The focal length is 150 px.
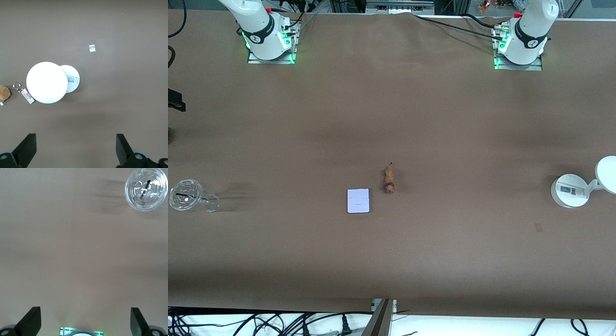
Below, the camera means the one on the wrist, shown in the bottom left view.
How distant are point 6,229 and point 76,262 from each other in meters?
0.275

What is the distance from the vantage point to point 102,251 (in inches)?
21.75

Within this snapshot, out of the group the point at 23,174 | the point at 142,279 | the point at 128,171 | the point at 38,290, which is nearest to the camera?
the point at 128,171

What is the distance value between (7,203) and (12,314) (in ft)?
1.534

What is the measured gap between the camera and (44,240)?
0.564 m

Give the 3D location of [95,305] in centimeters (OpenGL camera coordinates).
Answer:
(4.9, -22.5, -63.3)

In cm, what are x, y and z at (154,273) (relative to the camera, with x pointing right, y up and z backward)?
(26.6, -8.1, -55.8)

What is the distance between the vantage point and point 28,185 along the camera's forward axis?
0.510 meters

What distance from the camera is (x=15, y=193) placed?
0.523m

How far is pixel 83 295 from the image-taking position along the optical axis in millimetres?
623

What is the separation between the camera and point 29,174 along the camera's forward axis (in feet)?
1.636

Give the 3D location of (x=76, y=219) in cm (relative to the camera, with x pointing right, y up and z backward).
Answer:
(-2.4, 11.0, -52.7)

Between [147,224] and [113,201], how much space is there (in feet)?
0.456

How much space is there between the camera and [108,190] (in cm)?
48.6

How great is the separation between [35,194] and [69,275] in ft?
1.017

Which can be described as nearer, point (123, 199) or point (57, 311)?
point (123, 199)

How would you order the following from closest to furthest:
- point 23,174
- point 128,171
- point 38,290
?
point 128,171 < point 23,174 < point 38,290

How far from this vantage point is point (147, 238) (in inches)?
20.40

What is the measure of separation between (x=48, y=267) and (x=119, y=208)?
339 millimetres

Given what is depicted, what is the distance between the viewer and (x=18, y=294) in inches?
25.79

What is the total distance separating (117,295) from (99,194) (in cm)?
38.9

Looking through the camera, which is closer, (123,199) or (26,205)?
(123,199)

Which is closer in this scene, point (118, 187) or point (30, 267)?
point (118, 187)
